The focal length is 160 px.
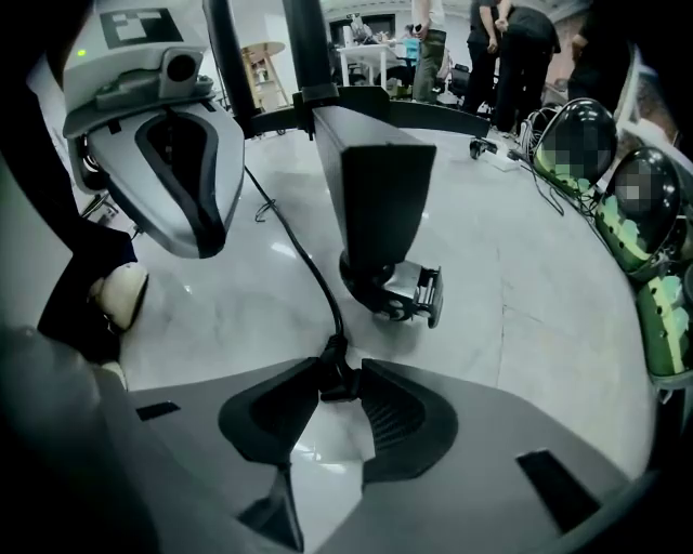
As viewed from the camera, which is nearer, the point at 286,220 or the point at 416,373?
the point at 416,373

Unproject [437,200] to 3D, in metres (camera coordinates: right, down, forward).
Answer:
(0.141, -0.117, 0.215)

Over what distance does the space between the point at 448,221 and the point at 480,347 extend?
15.9 centimetres

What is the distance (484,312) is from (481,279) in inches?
1.46

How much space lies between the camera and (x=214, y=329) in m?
0.137

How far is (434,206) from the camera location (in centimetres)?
20.8

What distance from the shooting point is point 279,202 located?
0.759ft

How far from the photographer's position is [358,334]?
0.129 m

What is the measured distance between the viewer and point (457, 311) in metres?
0.132

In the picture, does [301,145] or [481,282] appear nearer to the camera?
[481,282]

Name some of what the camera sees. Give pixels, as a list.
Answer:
- caster (395, 295)
- cable (312, 266)
- screen stand (374, 200)
- floor (520, 315)

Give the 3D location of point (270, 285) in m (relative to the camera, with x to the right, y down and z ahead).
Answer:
(-0.075, 0.007, 0.159)

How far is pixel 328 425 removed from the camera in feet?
0.316

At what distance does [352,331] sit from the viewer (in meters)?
0.131

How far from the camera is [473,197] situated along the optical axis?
0.727ft

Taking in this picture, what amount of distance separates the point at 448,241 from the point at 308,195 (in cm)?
20.8

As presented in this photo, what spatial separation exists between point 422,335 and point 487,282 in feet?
0.328

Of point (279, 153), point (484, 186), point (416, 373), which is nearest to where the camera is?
point (416, 373)
